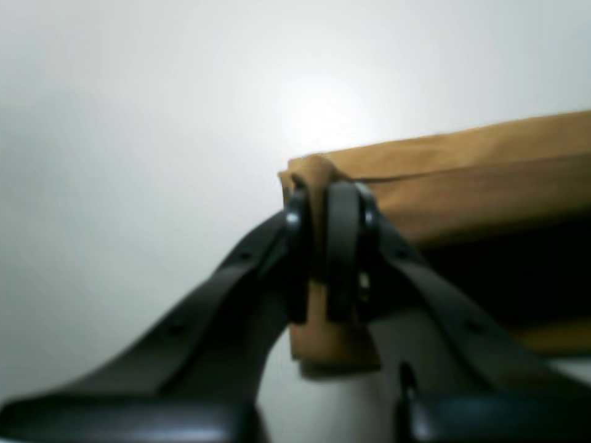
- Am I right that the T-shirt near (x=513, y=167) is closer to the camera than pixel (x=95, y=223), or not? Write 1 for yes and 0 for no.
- 1
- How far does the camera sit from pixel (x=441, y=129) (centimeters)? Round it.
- roughly 20 centimeters
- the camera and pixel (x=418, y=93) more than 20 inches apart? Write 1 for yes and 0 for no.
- 0
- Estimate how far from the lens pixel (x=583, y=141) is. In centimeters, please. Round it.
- roughly 17 centimeters
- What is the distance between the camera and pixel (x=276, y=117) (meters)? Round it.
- roughly 0.23 meters
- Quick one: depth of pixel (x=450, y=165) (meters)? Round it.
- roughly 0.18 meters
